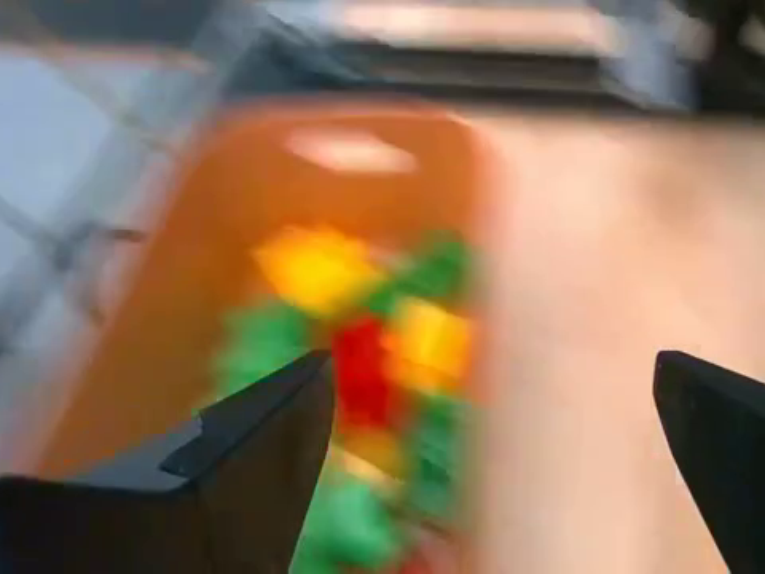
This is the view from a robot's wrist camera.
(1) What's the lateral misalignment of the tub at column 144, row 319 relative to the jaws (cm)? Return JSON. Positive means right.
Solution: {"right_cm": -16.7}
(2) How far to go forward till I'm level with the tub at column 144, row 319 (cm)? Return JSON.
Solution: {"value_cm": 14.4}
